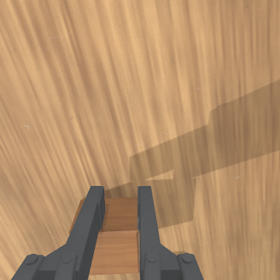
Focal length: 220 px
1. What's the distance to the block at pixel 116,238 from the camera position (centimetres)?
Somewhere near 14.7 centimetres.
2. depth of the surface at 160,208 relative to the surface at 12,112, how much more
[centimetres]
Around 3.3 centimetres, I think.
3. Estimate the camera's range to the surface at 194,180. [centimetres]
Roughly 17.6 centimetres.
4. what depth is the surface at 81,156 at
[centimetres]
Close to 16.6 centimetres.
